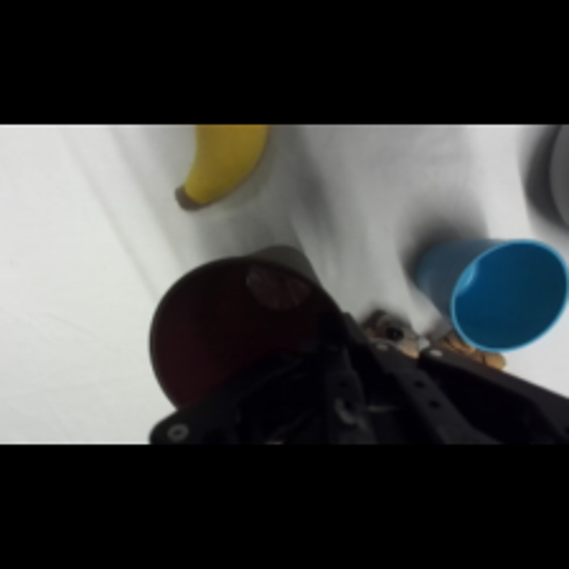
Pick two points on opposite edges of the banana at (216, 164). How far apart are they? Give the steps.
Actual size: about 4.1 cm
Endpoints: (195, 157), (248, 174)
Size in pixels = sqrt((248 - 195)^2 + (174 - 157)^2) = 56 px
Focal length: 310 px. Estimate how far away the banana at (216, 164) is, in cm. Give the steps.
Depth = focal length * actual size / size in pixels = 310 * 4.1 / 56 = 22.7 cm
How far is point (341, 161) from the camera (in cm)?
25.7
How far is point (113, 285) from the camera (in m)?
0.284
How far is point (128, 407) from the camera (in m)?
0.319
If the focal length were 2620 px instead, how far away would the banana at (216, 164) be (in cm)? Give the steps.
Depth = focal length * actual size / size in pixels = 2620 * 4.1 / 56 = 191.8 cm
